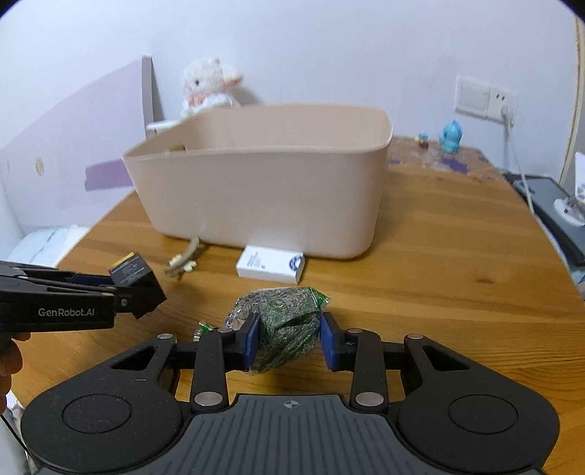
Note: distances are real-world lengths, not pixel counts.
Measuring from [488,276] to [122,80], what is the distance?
0.931m

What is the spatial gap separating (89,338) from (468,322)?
36.8 cm

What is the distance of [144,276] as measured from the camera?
186 millimetres

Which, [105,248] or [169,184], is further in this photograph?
[105,248]

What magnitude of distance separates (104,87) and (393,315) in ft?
3.089

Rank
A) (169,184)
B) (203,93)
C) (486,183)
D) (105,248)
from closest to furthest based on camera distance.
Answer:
(169,184) < (105,248) < (486,183) < (203,93)

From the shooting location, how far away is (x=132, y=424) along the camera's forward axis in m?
0.043

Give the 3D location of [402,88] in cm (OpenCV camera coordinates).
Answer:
(25.4, -38.6, 50.6)

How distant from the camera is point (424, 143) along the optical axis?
523 mm

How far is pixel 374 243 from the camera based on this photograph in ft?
0.951

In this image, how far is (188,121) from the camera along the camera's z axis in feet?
1.207

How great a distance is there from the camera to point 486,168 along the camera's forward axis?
0.441 meters

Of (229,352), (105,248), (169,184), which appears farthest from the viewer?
(105,248)

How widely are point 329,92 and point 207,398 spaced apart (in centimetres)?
66.3

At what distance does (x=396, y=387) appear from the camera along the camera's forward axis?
16.3cm

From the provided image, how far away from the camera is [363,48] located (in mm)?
464

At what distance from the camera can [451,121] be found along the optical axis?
518 millimetres

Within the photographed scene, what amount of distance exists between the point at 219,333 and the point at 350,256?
0.190 metres

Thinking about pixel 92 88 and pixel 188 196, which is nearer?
pixel 188 196

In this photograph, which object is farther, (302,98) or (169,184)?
(302,98)

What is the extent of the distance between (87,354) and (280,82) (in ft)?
2.156

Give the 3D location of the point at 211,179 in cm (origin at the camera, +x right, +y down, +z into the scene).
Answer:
(-7.1, -6.9, 22.9)

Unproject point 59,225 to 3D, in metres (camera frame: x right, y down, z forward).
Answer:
(-1.128, -0.151, 0.962)
